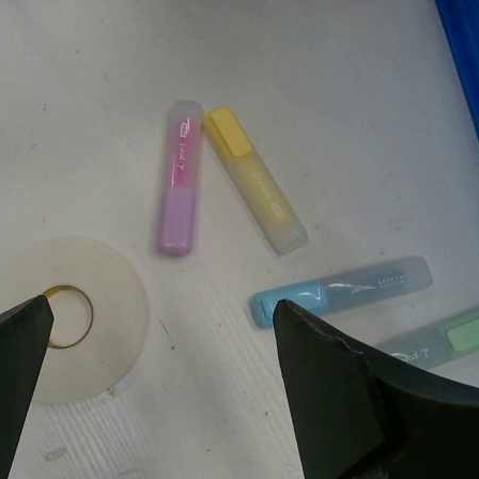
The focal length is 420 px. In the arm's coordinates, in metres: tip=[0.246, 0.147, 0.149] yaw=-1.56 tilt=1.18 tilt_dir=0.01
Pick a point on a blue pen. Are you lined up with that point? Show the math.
Blue pen: pixel (336, 293)
Where the gripper would land, going straight down: (171, 345)
Error right in the image: about 0.106 m
Error up in the image: about 0.033 m
Image right, in the arm's axes = (cos(yaw), sin(yaw)) = (cos(-1.56), sin(-1.56)) = (0.011, -1.000)
Image up, in the arm's axes = (-sin(yaw), cos(yaw)) = (1.000, 0.011)
Move = error right * image right + error up * image up = 0.106 * (0.011, -1.000) + 0.033 * (1.000, 0.011) = (0.034, -0.106) m
Target = tip + move = (0.246, 0.147) + (0.034, -0.106) = (0.280, 0.041) m
Distance to move = sqrt(0.034^2 + (-0.106)^2) = 0.111 m
Lined up (within 0.02 m)? 0.111 >= 0.02, so no
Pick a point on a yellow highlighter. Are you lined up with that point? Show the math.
Yellow highlighter: pixel (267, 203)
Where the gripper would land, going straight down: (171, 345)
Error right in the image: about 0.065 m
Error up in the image: about 0.094 m
Image right, in the arm's axes = (cos(yaw), sin(yaw)) = (cos(-1.56), sin(-1.56)) = (0.011, -1.000)
Image up, in the arm's axes = (-sin(yaw), cos(yaw)) = (1.000, 0.011)
Move = error right * image right + error up * image up = 0.065 * (0.011, -1.000) + 0.094 * (1.000, 0.011) = (0.095, -0.064) m
Target = tip + move = (0.246, 0.147) + (0.095, -0.064) = (0.341, 0.083) m
Distance to move = sqrt(0.095^2 + (-0.064)^2) = 0.115 m
Lined up (within 0.02 m)? 0.115 >= 0.02, so no
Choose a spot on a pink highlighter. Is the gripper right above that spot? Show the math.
Pink highlighter: pixel (180, 200)
Where the gripper would land, going straight down: (171, 345)
Error right in the image: about 0.006 m
Error up in the image: about 0.096 m
Image right, in the arm's axes = (cos(yaw), sin(yaw)) = (cos(-1.56), sin(-1.56)) = (0.011, -1.000)
Image up, in the arm's axes = (-sin(yaw), cos(yaw)) = (1.000, 0.011)
Move = error right * image right + error up * image up = 0.006 * (0.011, -1.000) + 0.096 * (1.000, 0.011) = (0.096, -0.005) m
Target = tip + move = (0.246, 0.147) + (0.096, -0.005) = (0.342, 0.142) m
Distance to move = sqrt(0.096^2 + (-0.005)^2) = 0.096 m
Lined up (within 0.02 m)? 0.096 >= 0.02, so no
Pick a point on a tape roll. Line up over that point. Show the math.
Tape roll: pixel (79, 371)
Where the gripper would land, going straight down: (171, 345)
Error right in the image: about -0.058 m
Error up in the image: about -0.017 m
Image right, in the arm's axes = (cos(yaw), sin(yaw)) = (cos(-1.56), sin(-1.56)) = (0.011, -1.000)
Image up, in the arm's axes = (-sin(yaw), cos(yaw)) = (1.000, 0.011)
Move = error right * image right + error up * image up = -0.058 * (0.011, -1.000) + (-0.017) * (1.000, 0.011) = (-0.018, 0.058) m
Target = tip + move = (0.246, 0.147) + (-0.018, 0.058) = (0.228, 0.205) m
Distance to move = sqrt((-0.018)^2 + 0.058^2) = 0.061 m
Lined up before moving (within 0.02 m)? 0.061 >= 0.02, so no
